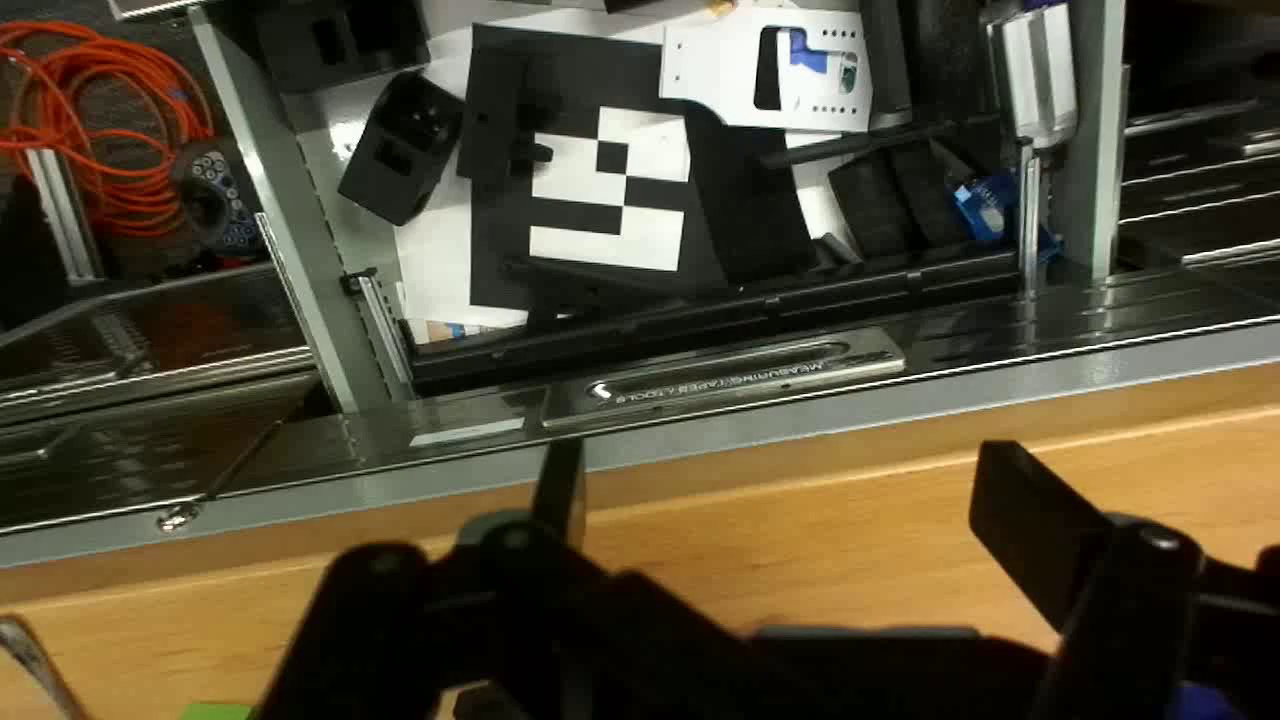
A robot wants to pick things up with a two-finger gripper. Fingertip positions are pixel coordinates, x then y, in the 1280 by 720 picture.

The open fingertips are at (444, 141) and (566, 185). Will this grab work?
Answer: No

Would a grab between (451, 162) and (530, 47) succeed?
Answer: No

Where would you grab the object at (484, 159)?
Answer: [[480, 37], [513, 182]]

